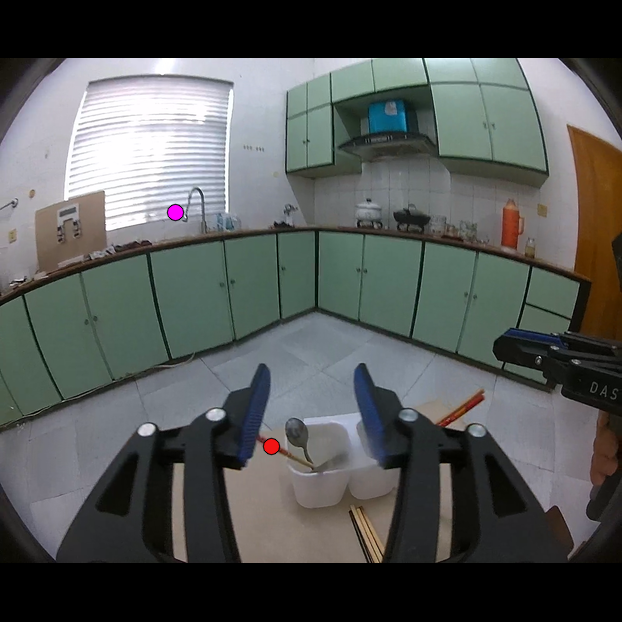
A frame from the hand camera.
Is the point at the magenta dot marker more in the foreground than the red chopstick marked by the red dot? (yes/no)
no

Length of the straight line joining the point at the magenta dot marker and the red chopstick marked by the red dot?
76.8 inches

